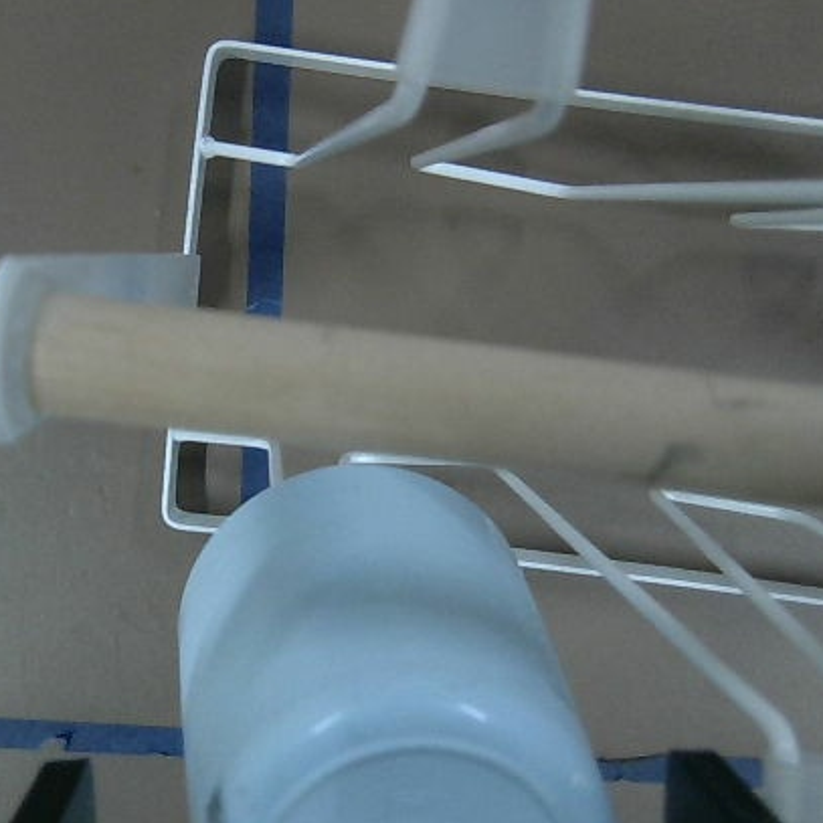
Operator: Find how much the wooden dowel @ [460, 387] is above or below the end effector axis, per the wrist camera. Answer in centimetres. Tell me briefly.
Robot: Should be 6.9 centimeters up.
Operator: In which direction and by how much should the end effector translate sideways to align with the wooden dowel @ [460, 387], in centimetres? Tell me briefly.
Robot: Estimate: 0.4 centimeters right.
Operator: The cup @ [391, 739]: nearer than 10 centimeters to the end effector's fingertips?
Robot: Yes.
